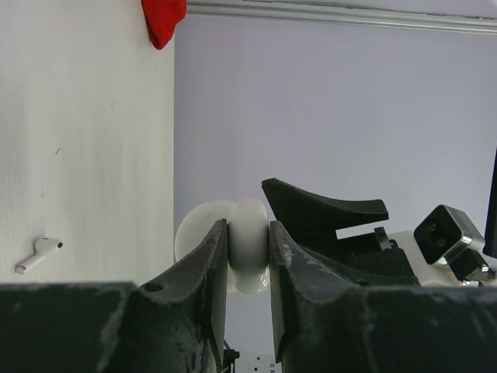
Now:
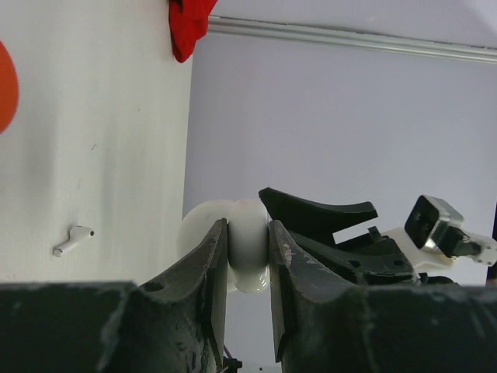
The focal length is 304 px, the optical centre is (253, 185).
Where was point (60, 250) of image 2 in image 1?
[23, 267]
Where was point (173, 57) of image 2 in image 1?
[150, 43]
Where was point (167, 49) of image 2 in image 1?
[142, 35]
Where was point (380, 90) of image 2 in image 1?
[371, 68]
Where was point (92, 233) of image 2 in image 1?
[59, 245]
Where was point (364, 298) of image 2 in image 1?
on the gripper
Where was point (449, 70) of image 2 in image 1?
[443, 43]
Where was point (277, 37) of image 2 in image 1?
[263, 16]
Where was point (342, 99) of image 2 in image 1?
[332, 79]
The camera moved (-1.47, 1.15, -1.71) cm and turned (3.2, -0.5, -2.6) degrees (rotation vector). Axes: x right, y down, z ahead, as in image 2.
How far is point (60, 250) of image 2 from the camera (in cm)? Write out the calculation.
Match in image 1: (23, 267)
Lens distortion: small
Corrected for the turn = (23, 267) rotated by (-3.2, 0.5, 2.6) degrees = (20, 274)
Shift in x = 20 − 60 = -40 px
Pixels from centre = 20 − 253 = -233 px
Depth = (focal length × move right − pixels from centre × move ahead) ÷ shift = (304 × (-1.47) − (-233) × (-1.71)) ÷ (-40) = (-446.88 − 398.43) ÷ (-40) = -845.31 ÷ (-40) = 21.1 cm
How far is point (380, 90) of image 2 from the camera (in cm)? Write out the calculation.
Match in image 1: (371, 68)
Lens distortion: small
Corrected for the turn = (371, 68) rotated by (-3.2, 0.5, 2.6) degrees = (377, 92)
Shift in x = 377 − 380 = -3 px, too small to triangulate
Depth ≈ 82.8 cm
